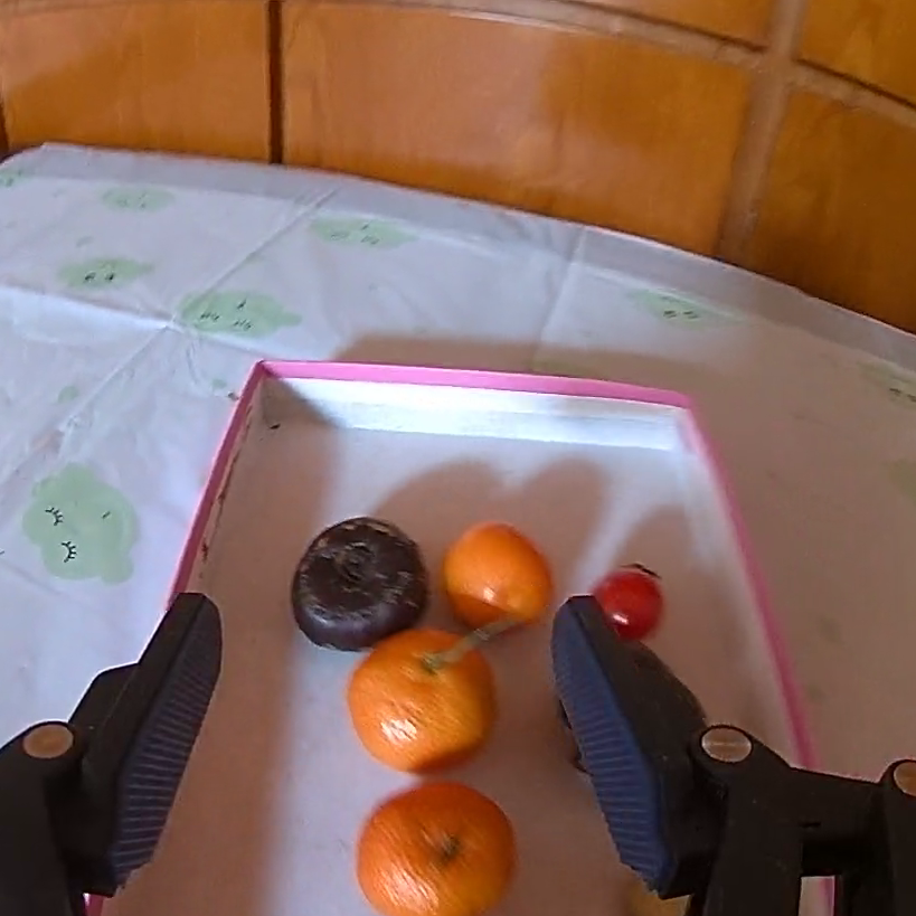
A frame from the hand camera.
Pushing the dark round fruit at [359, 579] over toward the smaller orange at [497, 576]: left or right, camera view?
right
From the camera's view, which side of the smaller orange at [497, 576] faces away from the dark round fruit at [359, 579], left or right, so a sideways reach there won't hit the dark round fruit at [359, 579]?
right
